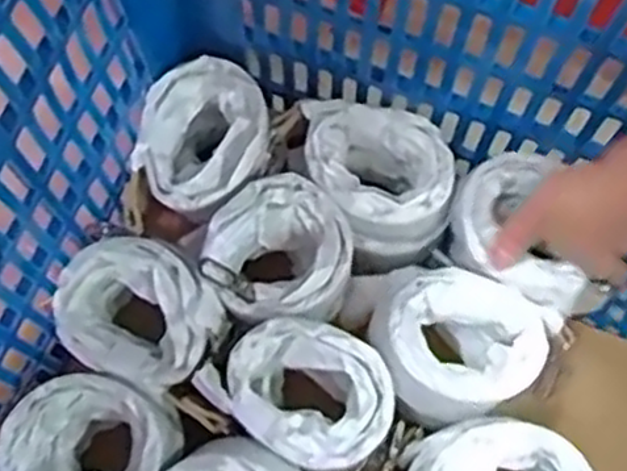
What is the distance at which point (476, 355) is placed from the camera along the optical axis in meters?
0.61

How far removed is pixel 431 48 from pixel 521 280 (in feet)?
0.55

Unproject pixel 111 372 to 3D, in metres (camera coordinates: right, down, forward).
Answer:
(-0.128, 0.087, 0.567)

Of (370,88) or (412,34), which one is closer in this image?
(412,34)

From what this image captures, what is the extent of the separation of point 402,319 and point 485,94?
148 millimetres

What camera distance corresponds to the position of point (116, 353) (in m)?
0.57

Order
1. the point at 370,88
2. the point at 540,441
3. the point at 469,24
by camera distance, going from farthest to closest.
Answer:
1. the point at 370,88
2. the point at 540,441
3. the point at 469,24

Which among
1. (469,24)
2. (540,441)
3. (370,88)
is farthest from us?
(370,88)

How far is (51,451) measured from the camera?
587 mm

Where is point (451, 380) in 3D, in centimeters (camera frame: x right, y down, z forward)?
(8.4, 8.8, 54.5)

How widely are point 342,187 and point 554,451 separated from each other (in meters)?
0.21

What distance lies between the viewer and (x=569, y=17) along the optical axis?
44.7 centimetres

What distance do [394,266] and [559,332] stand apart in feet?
0.40

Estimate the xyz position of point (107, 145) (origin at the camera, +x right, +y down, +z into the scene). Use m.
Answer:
(-0.137, -0.060, 0.586)

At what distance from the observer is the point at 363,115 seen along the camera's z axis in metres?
0.62

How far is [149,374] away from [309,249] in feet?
0.46

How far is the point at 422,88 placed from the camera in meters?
0.58

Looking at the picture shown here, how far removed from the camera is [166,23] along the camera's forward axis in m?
0.60

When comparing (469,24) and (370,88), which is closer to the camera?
(469,24)

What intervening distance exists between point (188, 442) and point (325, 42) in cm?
27.1

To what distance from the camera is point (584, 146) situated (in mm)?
561

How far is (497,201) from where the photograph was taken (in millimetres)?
581

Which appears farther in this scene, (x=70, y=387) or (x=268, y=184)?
(x=268, y=184)
